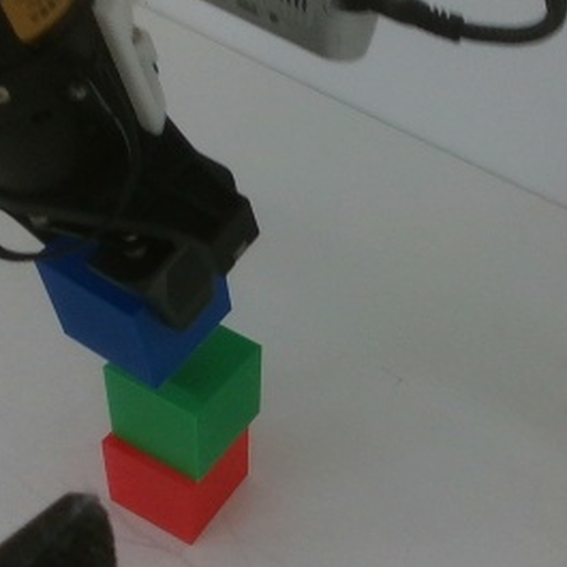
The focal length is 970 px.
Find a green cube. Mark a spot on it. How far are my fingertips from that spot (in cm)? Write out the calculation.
Where the fingertips would meet: at (415, 557), depth ≈ 11.9 cm
Green cube: at (182, 420), depth ≈ 42.4 cm
Forward = object depth - fingertip depth = 42.4 - 11.9 = 30.5 cm
Right of the fingertips ≈ -8.5 cm
Down from the fingertips ≈ 2.1 cm
Distance = sqrt(forward^2 + right^2 + down^2) = sqrt(30.5^2 + (-8.5)^2 + 2.1^2) = 31.7 cm
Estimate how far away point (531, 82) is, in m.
0.674
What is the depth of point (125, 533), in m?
0.497
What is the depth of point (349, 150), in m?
0.734
